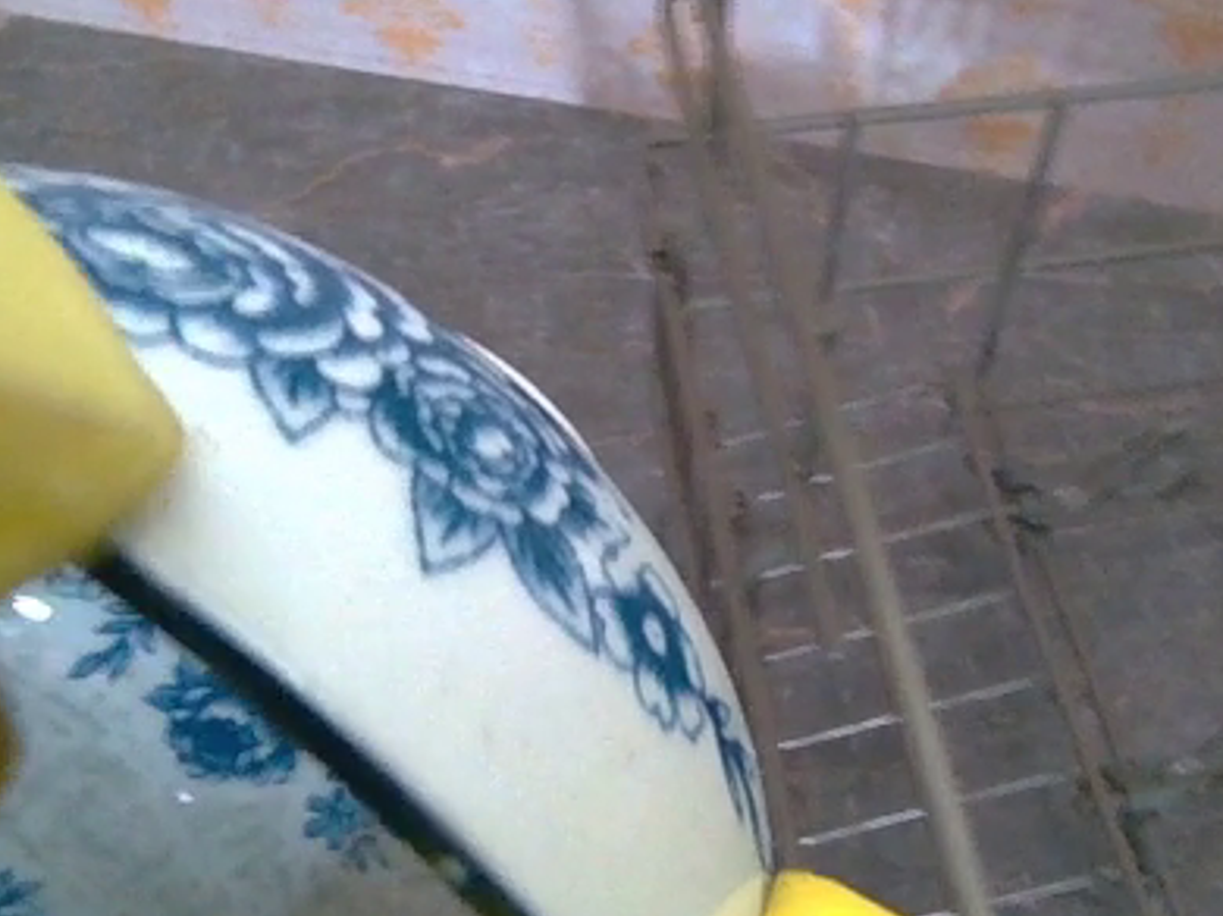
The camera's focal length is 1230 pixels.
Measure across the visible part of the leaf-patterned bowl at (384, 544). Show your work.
Actual span: about 5.9 cm
Opposite edges: (49, 227), (760, 908)
Apparent span = sqrt((760 - 49)^2 + (908 - 227)^2) = 985 px
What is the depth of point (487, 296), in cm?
52.2
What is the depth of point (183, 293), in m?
0.07
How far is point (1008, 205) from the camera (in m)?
0.56
